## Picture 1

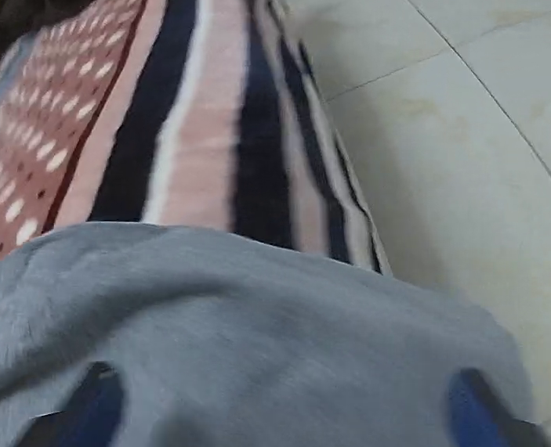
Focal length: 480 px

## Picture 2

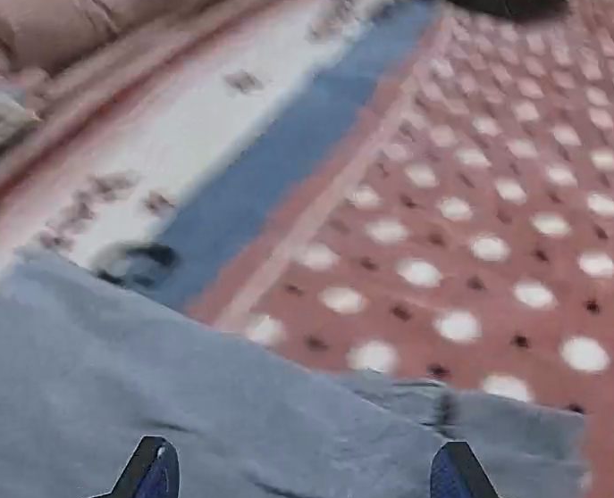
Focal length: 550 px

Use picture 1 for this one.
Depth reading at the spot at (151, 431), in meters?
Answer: 0.123 m.
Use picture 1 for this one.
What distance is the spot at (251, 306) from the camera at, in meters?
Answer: 0.150 m.
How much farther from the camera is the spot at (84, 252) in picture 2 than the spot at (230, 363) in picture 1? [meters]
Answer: 0.230 m.
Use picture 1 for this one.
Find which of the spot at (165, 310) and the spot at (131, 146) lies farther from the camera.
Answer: The spot at (131, 146).
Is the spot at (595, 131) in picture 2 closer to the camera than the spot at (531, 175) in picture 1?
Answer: Yes.
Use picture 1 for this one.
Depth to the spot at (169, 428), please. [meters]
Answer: 0.122 m.
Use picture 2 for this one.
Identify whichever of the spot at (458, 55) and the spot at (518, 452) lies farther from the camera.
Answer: The spot at (458, 55).
